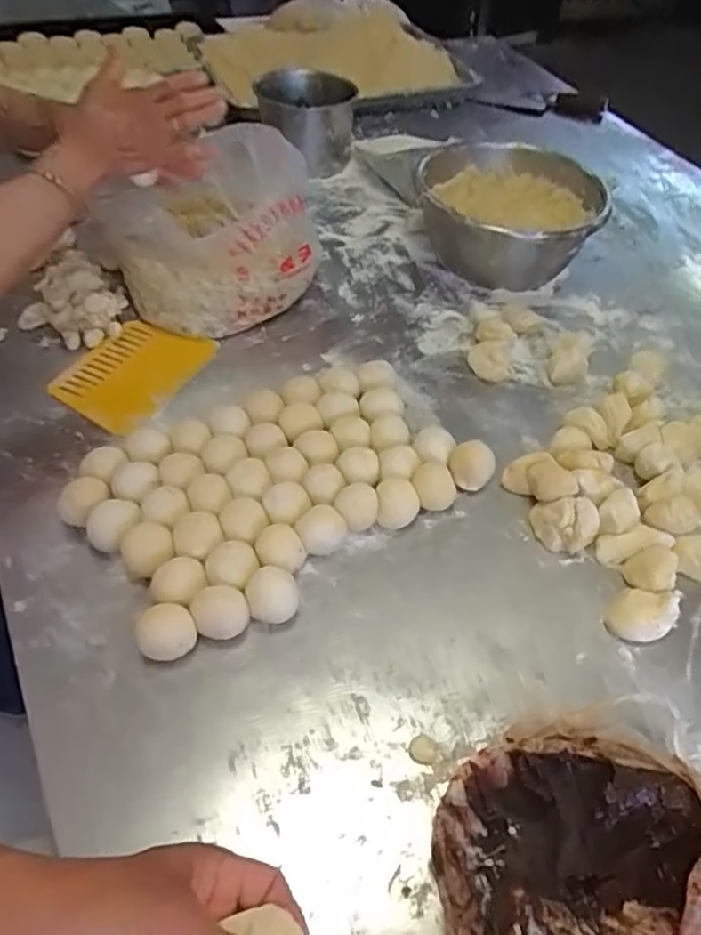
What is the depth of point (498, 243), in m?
0.81
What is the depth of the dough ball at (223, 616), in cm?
51.5
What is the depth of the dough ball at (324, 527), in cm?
57.6
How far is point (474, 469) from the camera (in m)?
0.61
